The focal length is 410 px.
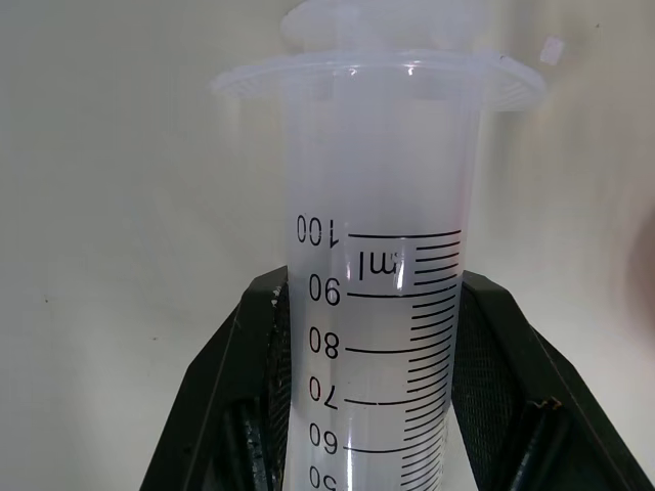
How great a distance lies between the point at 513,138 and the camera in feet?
0.343

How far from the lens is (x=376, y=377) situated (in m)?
0.076

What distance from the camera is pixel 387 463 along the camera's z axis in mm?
80

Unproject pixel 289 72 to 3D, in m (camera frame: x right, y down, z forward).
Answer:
(-0.007, -0.032, 0.075)

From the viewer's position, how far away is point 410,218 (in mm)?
72

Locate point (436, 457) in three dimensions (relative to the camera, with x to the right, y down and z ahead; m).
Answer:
(0.023, 0.045, 0.086)

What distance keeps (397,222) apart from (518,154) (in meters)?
0.056

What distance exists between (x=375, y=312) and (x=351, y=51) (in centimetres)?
4.5

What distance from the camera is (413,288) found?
73 mm

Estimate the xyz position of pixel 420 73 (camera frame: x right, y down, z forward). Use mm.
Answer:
(16, -29, 69)

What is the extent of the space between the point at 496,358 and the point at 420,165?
3.6 centimetres

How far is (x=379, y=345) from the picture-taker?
74 mm

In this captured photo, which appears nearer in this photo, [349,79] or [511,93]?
[349,79]

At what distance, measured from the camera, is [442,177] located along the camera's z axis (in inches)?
2.87

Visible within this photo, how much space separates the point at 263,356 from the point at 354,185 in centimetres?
3.3

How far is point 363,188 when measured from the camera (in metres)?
0.071

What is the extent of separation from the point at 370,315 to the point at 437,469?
41mm

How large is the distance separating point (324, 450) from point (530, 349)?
4.5 cm

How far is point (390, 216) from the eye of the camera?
71 mm
